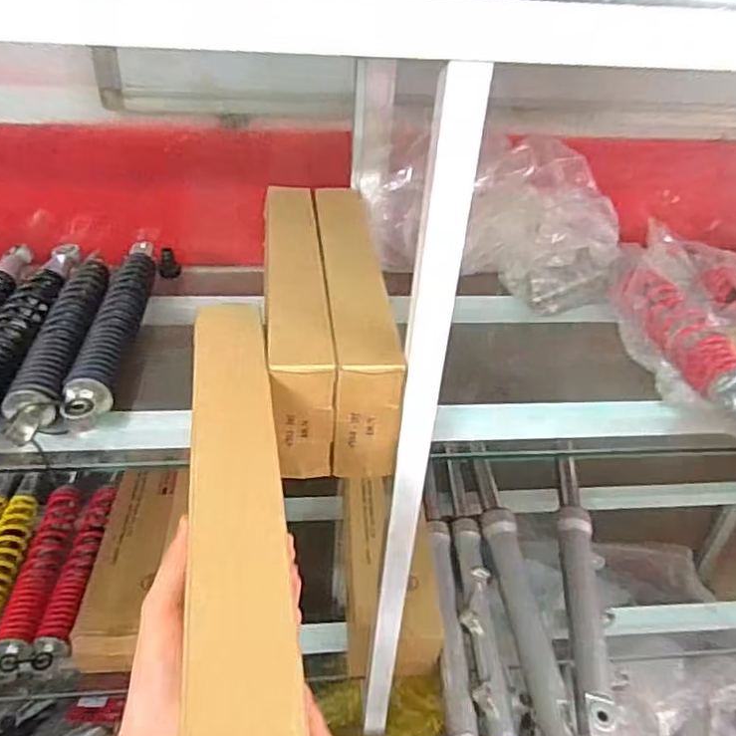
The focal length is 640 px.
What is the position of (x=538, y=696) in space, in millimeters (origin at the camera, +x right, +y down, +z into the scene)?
(194, 376, 737)

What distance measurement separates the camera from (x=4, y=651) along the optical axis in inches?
28.56

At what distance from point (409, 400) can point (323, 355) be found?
0.251ft

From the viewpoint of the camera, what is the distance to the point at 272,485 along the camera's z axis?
1.240 feet

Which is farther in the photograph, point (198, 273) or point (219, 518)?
point (198, 273)

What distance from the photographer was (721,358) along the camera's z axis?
63.3 centimetres

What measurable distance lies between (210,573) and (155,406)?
1.167 ft

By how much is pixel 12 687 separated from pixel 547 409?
0.673 metres

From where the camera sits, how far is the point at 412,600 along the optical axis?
2.550 feet

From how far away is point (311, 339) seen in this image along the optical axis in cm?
50.9

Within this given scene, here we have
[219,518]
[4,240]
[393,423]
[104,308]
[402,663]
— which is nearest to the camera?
[219,518]

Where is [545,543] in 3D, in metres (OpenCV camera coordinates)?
(0.305, 0.302, 1.107)

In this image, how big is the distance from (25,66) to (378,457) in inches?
24.82

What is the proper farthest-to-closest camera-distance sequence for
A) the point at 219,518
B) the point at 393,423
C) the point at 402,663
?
1. the point at 402,663
2. the point at 393,423
3. the point at 219,518

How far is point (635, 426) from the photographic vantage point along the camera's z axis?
0.650 meters

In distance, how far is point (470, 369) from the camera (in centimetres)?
90.9

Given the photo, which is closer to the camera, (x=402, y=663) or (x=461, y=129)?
(x=461, y=129)

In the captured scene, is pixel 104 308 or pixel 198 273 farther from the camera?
pixel 198 273

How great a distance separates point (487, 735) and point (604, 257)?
556 mm

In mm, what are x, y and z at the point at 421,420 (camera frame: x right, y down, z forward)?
(42, 42, 506)

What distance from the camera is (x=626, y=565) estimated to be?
1.099 meters

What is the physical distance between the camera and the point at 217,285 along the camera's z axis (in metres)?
0.891

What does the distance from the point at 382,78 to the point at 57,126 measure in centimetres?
40.2
